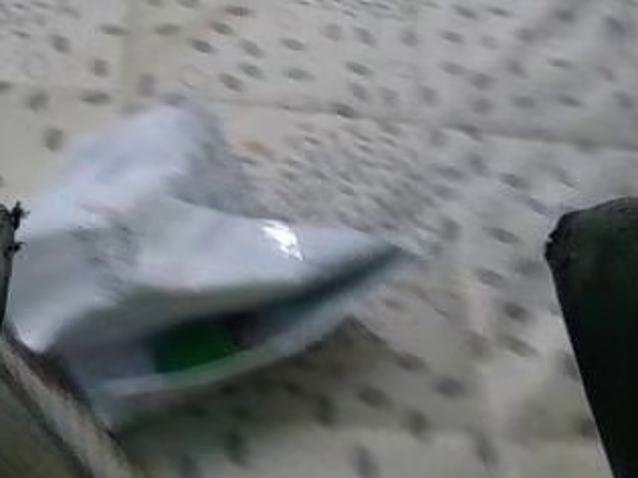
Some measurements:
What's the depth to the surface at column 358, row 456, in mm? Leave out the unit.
202
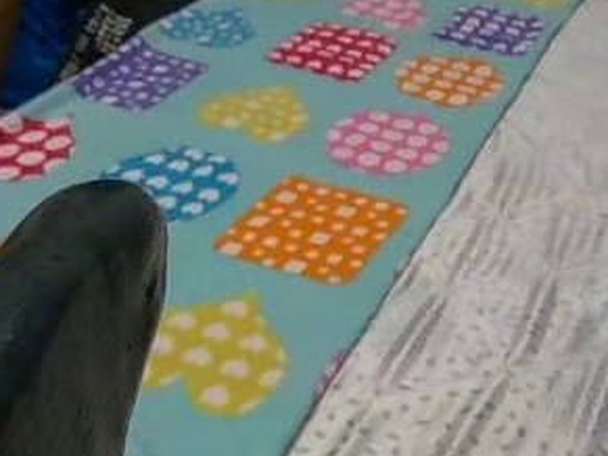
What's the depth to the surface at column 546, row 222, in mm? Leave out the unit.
774
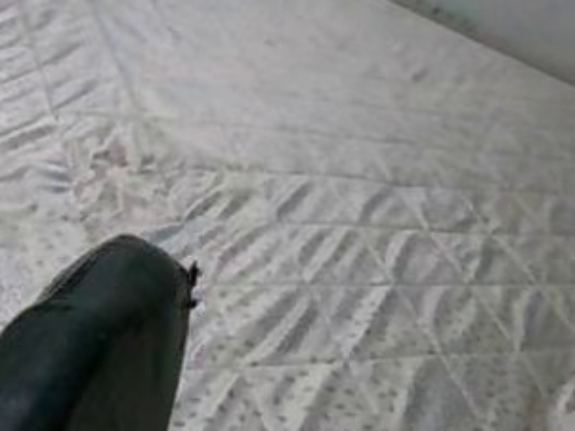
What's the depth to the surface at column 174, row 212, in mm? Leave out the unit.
810
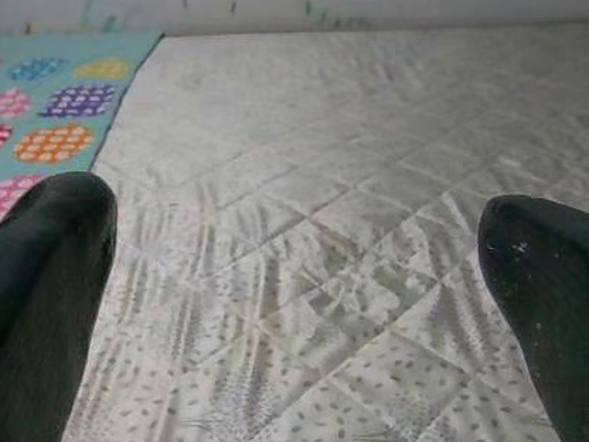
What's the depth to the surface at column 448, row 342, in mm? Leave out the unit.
597
